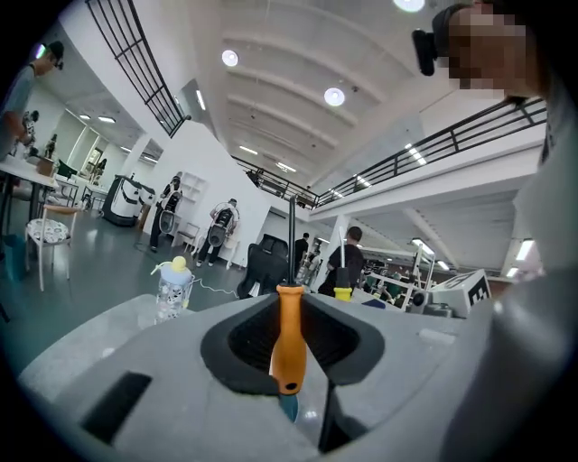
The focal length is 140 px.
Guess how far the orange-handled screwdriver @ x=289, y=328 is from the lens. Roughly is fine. 10 cm or so.
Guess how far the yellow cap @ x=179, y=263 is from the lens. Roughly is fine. 29 cm or so.
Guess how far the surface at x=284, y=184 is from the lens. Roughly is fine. 567 cm or so.
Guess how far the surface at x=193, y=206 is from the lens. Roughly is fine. 317 cm or so.
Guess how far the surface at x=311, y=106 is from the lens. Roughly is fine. 367 cm or so.
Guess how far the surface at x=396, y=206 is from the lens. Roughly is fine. 195 cm or so.
